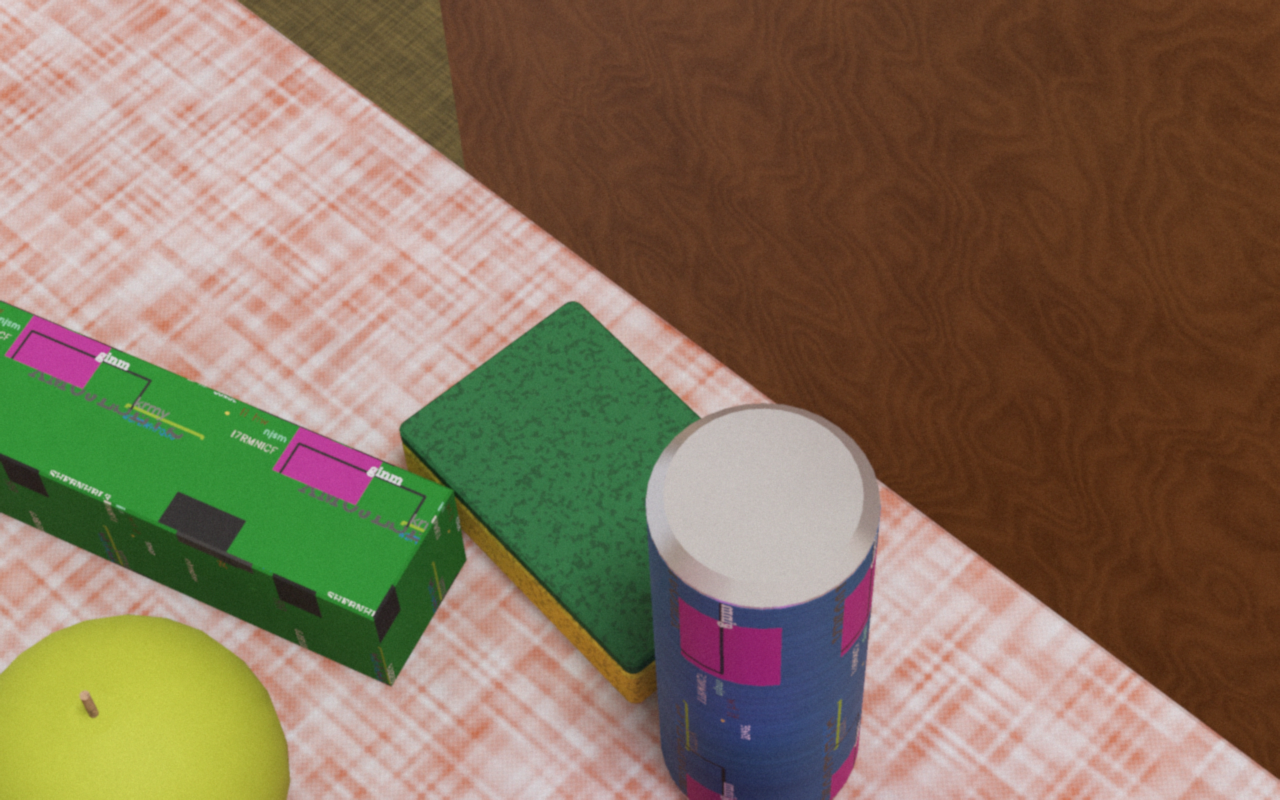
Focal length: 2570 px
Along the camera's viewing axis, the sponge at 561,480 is 71 cm out.
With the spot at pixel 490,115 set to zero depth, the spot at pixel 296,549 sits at -43 cm.
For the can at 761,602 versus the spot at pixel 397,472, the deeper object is the spot at pixel 397,472.
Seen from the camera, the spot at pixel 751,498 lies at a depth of 58 cm.
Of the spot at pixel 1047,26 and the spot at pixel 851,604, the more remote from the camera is the spot at pixel 1047,26.
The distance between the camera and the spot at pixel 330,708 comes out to 70 cm.
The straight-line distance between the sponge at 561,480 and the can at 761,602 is 15 cm.
